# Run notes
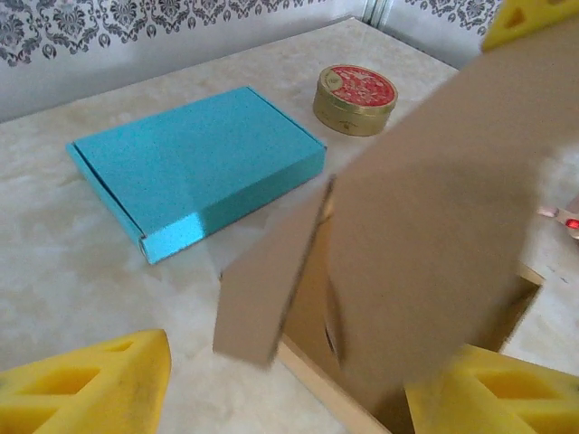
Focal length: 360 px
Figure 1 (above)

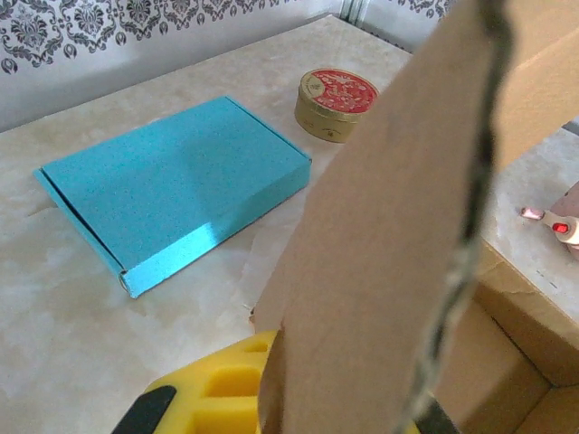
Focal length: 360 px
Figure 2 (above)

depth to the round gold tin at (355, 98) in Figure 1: 41 cm
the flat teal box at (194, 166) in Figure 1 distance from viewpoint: 31 cm
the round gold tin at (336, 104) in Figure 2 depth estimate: 40 cm
